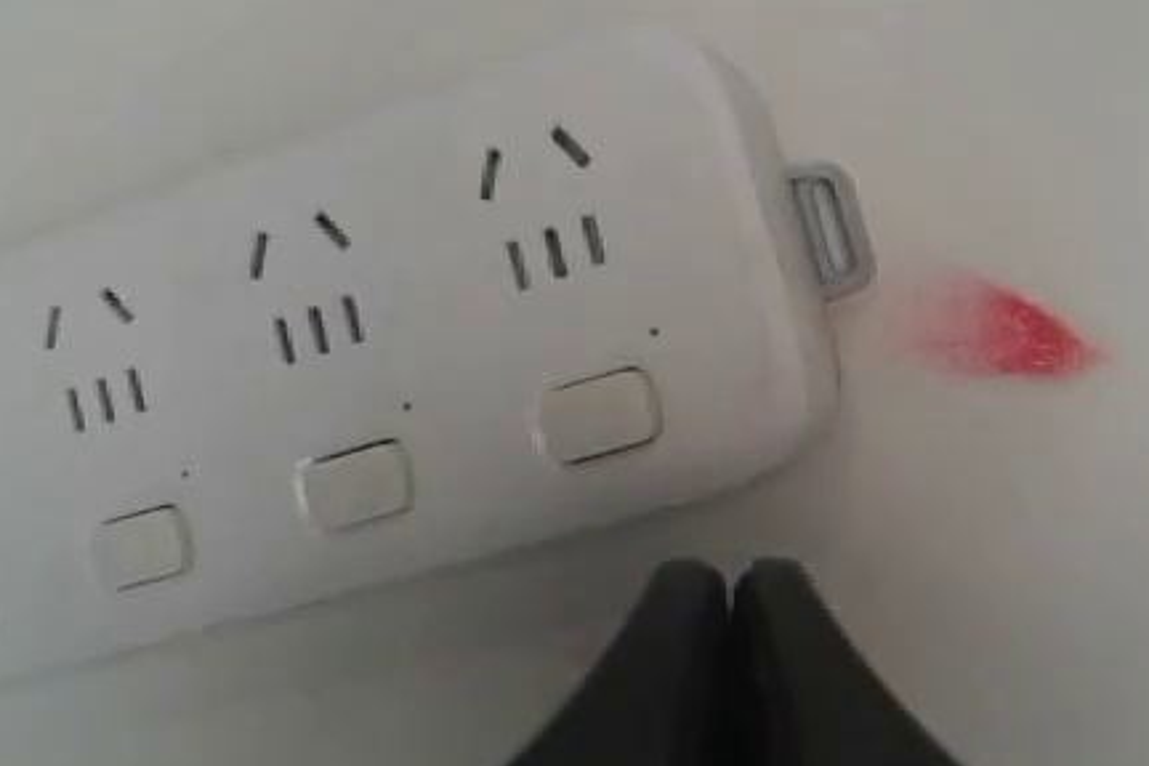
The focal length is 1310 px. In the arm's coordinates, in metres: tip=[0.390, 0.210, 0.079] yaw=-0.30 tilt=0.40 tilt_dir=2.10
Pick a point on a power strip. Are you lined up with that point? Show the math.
Power strip: pixel (509, 312)
Going straight down, the gripper lands at: (882, 524)
Error right in the picture ≈ -0.054 m
Error up in the picture ≈ 0.032 m
Picture right, in the arm's axes = (cos(yaw), sin(yaw)) = (cos(-0.30), sin(-0.30)) = (0.955, -0.296)
Picture up, in the arm's axes = (-sin(yaw), cos(yaw)) = (0.296, 0.955)
Move = error right × picture right + error up × picture up = -0.054 × (0.955, -0.296) + 0.032 × (0.296, 0.955) = (-0.042, 0.047) m
Goal = tip + move = (0.390, 0.210) + (-0.042, 0.047) = (0.348, 0.257) m
Length of the move = √((-0.042)² + 0.047²) = 0.063 m
Lined up (within 0.02 m)? 0.063 ≥ 0.02, so no
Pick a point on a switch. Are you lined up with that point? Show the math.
Switch: pixel (591, 418)
Going straight down, the gripper lands at: (882, 524)
Error right in the picture ≈ -0.040 m
Error up in the picture ≈ 0.017 m
Picture right, in the arm's axes = (cos(yaw), sin(yaw)) = (cos(-0.30), sin(-0.30)) = (0.955, -0.296)
Picture up, in the arm's axes = (-sin(yaw), cos(yaw)) = (0.296, 0.955)
Move = error right × picture right + error up × picture up = -0.040 × (0.955, -0.296) + 0.017 × (0.296, 0.955) = (-0.033, 0.028) m
Goal = tip + move = (0.390, 0.210) + (-0.033, 0.028) = (0.357, 0.238) m
Length of the move = √((-0.033)² + 0.028²) = 0.043 m
Lined up (within 0.02 m)? 0.043 ≥ 0.02, so no
